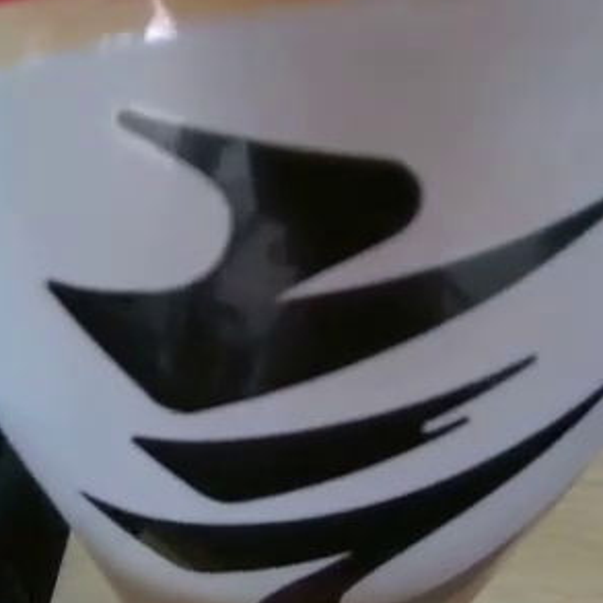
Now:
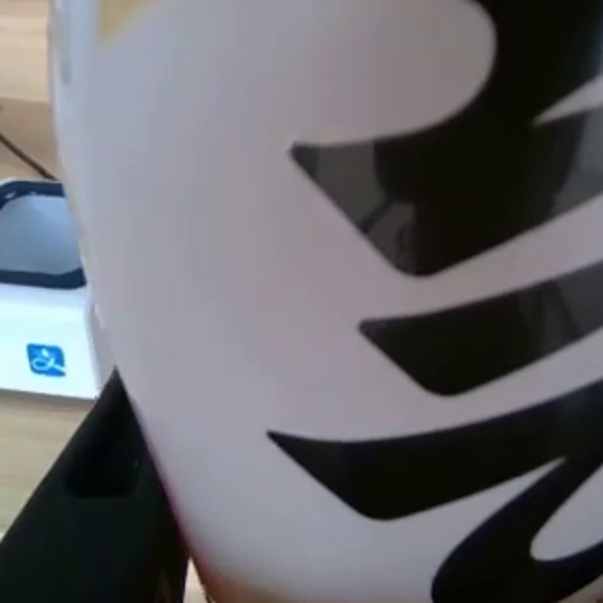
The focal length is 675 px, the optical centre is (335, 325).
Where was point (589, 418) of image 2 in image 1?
on the gripper
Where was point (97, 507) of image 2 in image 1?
on the gripper
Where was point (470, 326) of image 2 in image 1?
moved
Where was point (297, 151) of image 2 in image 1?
moved
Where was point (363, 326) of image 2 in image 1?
moved
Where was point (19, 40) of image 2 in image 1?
out of view
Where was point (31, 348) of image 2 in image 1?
out of view
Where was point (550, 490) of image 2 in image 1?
on the gripper
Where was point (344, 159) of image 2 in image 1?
moved
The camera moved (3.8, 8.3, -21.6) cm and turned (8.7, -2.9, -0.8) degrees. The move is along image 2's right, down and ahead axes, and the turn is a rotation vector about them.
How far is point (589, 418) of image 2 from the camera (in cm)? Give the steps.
Same point in image 1: it moves with the camera, so can't triangulate
Estimated depth ≈ 5.9 cm
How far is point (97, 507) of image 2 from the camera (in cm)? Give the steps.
Same point in image 1: it moves with the camera, so can't triangulate
Estimated depth ≈ 7.9 cm
